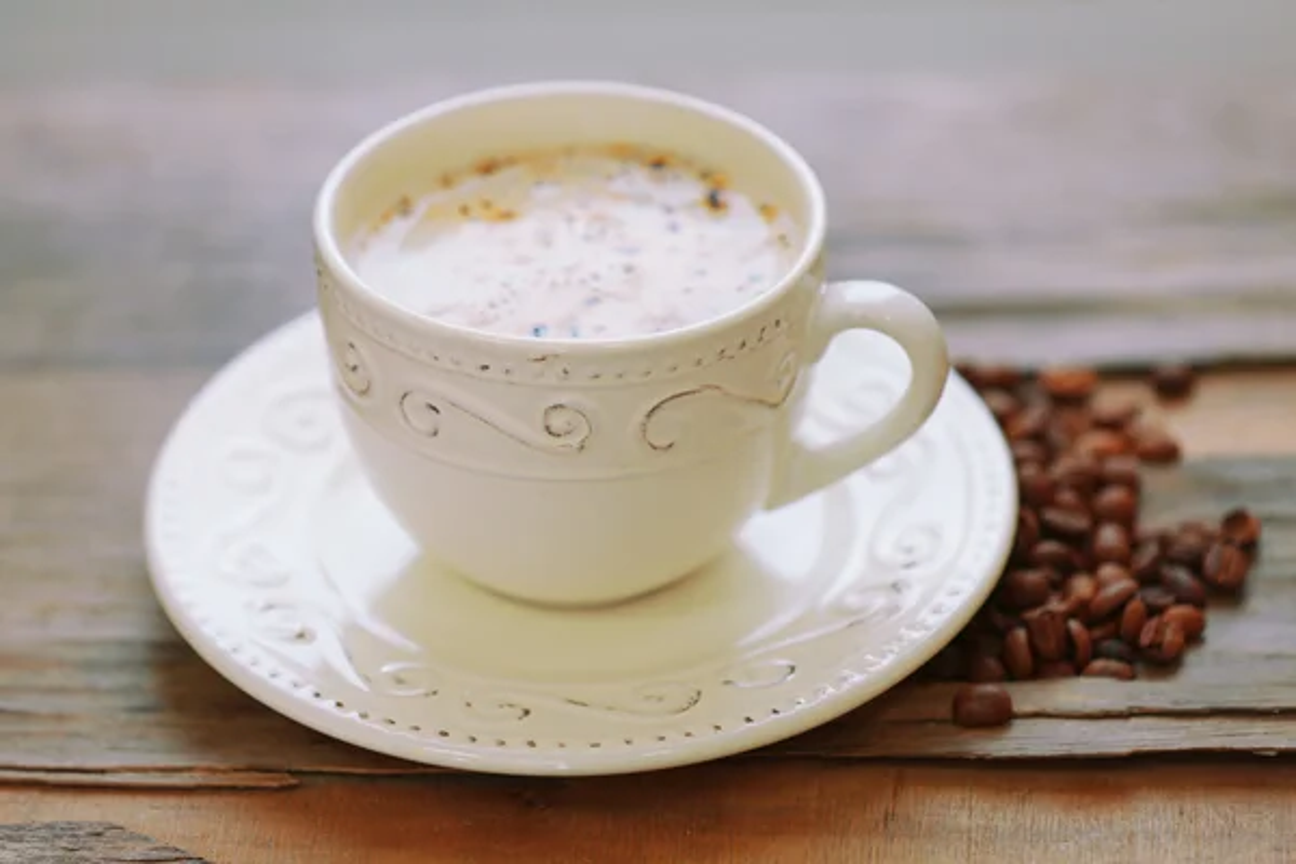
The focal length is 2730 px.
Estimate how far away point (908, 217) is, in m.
0.647
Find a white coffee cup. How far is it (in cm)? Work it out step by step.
Pixel: (597, 407)
Opposite edges: (325, 329), (929, 411)
Apparent size = √((929 − 325)² + (411 − 329)²) = 610 px
Actual size ≈ 10.6 cm
Distance from the camera = focal length × actual size / apparent size = 2730 × 10.6 / 610 = 47.4 cm
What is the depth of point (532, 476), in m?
0.468
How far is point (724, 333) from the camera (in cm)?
46.0
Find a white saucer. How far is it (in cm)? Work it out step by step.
Pixel: (562, 672)
Opposite edges: (154, 582), (983, 595)
Apparent size = √((983 − 154)² + (595 − 582)²) = 829 px
Actual size ≈ 15.1 cm
Distance from the camera = focal length × actual size / apparent size = 2730 × 15.1 / 829 = 49.7 cm
